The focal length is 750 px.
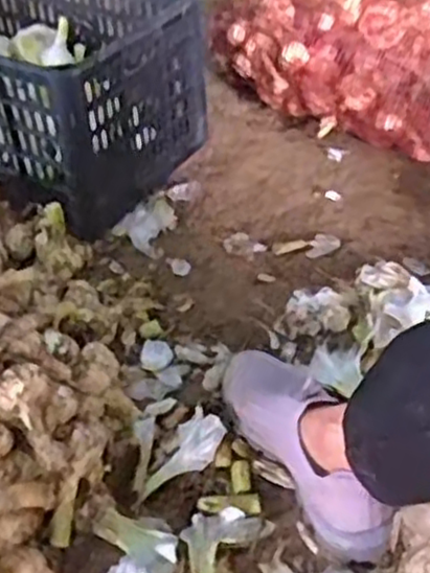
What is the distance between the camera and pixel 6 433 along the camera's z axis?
1.953 feet

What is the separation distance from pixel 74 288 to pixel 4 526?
32.1 cm

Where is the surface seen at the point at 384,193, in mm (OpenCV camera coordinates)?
(246, -133, 1070)

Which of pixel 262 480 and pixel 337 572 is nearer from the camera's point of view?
pixel 337 572

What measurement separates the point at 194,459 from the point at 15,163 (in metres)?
0.48

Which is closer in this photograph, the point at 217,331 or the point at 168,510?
the point at 168,510

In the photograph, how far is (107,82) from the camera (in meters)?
0.91

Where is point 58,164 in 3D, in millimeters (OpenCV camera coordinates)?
(-186, -145, 917)

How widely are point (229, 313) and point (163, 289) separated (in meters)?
0.09

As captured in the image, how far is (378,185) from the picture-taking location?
1.09 metres

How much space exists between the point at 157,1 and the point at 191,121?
0.17 m

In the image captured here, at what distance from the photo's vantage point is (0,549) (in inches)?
23.64

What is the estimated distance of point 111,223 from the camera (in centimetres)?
98.1

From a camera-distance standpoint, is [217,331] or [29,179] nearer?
[217,331]

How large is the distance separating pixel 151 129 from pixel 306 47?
0.27 meters

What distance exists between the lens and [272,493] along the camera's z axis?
689mm

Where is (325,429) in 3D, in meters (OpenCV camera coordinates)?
(0.095, 0.122, 0.629)

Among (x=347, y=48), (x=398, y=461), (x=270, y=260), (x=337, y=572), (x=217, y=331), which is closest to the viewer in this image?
(x=398, y=461)

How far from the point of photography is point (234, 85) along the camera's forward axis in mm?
1284

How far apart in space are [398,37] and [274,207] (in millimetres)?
301

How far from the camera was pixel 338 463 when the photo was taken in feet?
2.01

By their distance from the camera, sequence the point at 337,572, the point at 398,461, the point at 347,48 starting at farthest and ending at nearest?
1. the point at 347,48
2. the point at 337,572
3. the point at 398,461

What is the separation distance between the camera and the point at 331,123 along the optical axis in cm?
115.6
